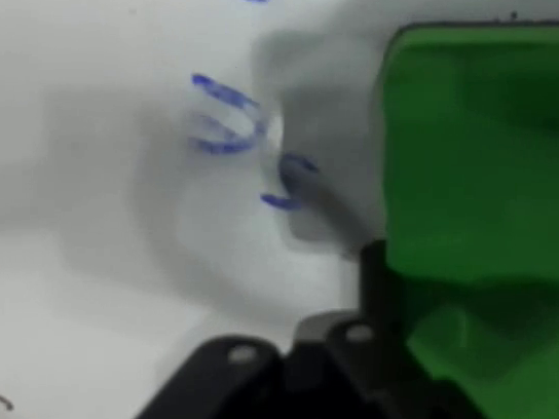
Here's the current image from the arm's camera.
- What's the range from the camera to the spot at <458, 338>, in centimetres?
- About 15.0 centimetres
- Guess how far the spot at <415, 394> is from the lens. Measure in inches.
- About 3.9 inches
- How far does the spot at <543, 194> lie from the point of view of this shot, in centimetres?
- About 13.6 centimetres
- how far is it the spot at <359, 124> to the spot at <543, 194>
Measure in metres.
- About 0.045 metres
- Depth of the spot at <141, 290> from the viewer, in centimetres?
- About 19.1 centimetres
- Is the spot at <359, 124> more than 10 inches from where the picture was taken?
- No
